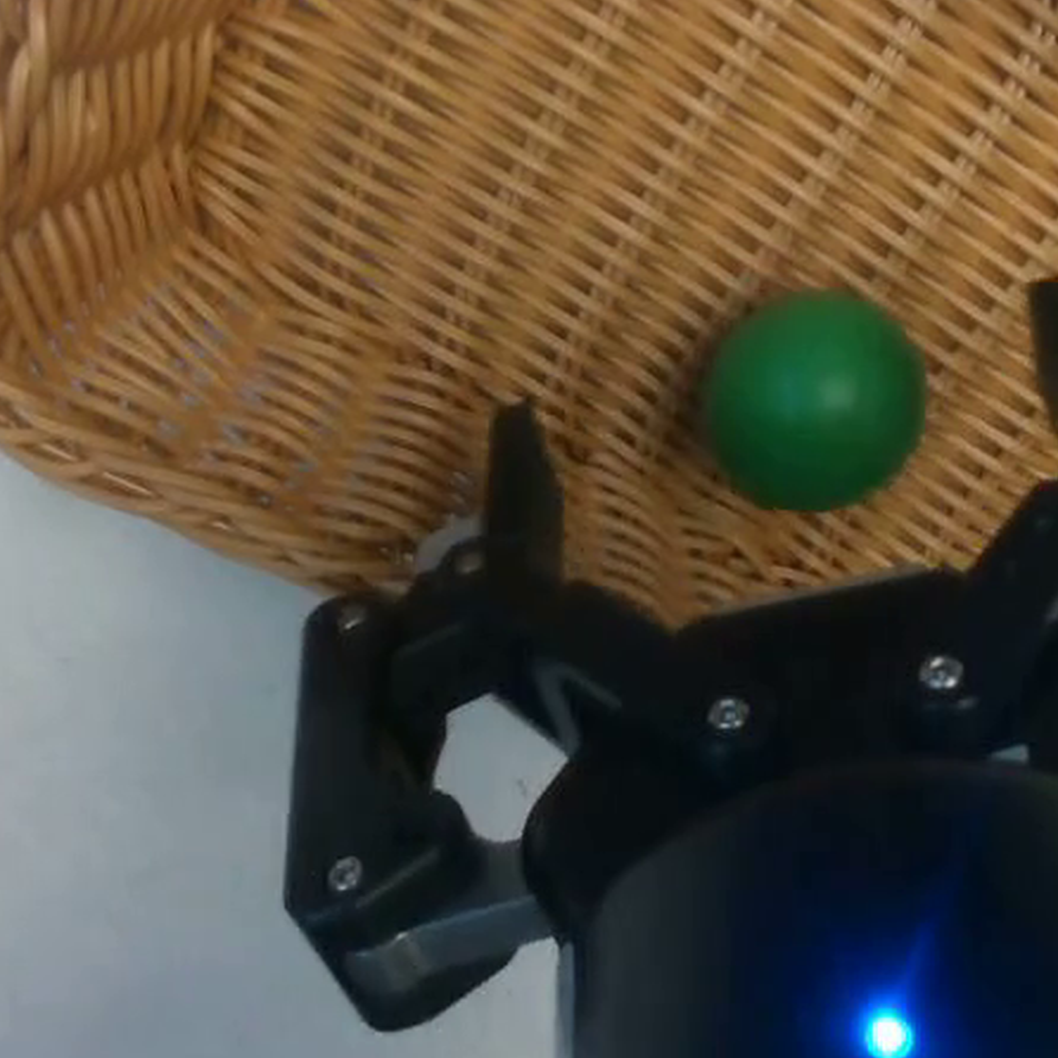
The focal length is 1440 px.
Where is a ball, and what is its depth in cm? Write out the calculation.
Position in the image: (817, 380)
Endpoints: (705, 400), (923, 400)
Span in the image = 923 − 705 = 218 px
Actual span ≈ 4.4 cm
Distance from the camera = focal length × actual span / span in the image = 1440 × 4.4 / 218 = 29.1 cm
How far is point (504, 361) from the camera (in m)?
0.308
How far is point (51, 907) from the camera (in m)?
0.377
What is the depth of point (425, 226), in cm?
29.2
